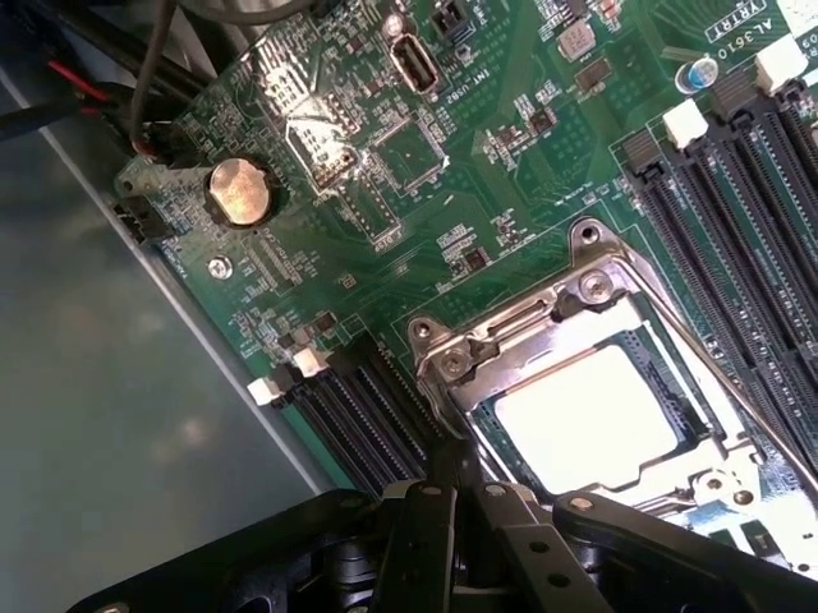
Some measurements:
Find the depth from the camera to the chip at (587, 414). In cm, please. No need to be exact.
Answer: Estimated at 15 centimeters.
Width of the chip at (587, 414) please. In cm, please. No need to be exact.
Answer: I'd put it at 4 centimeters.
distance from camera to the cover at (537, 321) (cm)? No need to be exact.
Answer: Around 14 centimeters.
